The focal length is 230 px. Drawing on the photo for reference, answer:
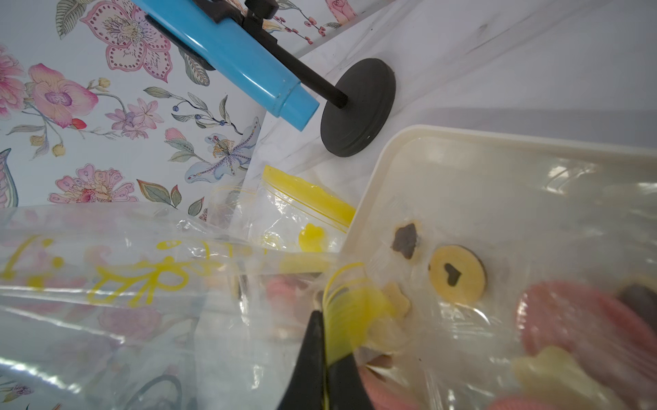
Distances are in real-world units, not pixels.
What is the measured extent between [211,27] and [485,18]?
0.650 ft

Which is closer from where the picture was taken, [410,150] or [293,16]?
[410,150]

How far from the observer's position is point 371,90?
0.24m

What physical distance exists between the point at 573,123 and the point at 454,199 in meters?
0.07

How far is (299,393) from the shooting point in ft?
0.19

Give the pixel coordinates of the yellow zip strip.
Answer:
(351, 312)

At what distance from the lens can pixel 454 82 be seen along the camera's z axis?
18.2cm

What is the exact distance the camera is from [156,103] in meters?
0.52

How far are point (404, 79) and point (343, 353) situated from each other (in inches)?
9.13

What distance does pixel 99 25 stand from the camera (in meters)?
0.45

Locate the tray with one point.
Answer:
(373, 185)

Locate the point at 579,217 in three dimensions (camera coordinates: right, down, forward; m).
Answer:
(0.120, 0.009, 0.106)

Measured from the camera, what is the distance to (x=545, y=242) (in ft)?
0.37

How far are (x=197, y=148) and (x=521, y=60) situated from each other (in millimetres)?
622

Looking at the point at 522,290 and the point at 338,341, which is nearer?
the point at 338,341

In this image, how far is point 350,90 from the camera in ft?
0.88

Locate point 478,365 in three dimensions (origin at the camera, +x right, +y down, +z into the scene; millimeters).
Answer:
(83, 83, 121)

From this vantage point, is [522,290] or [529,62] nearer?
[522,290]

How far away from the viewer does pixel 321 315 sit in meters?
0.09
